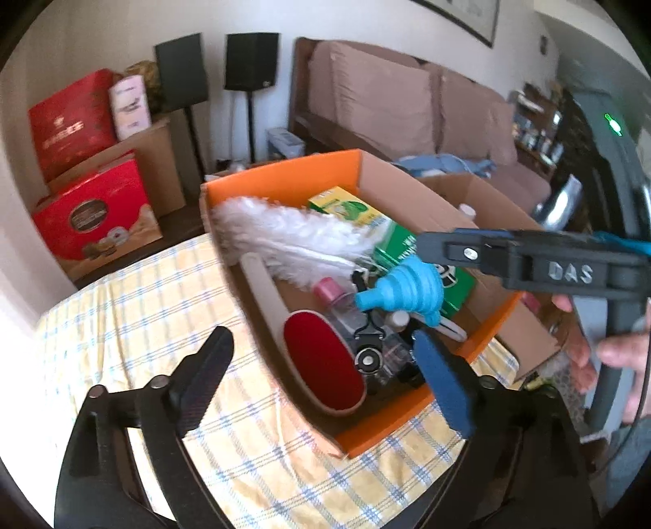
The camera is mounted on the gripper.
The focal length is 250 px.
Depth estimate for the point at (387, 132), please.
about 84.4 centimetres
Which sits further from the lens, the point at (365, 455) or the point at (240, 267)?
the point at (240, 267)
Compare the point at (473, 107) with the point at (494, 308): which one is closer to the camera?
the point at (494, 308)
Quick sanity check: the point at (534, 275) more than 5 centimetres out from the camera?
yes
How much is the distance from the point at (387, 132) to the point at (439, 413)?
about 92.3 centimetres
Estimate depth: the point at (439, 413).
about 19.5 centimetres
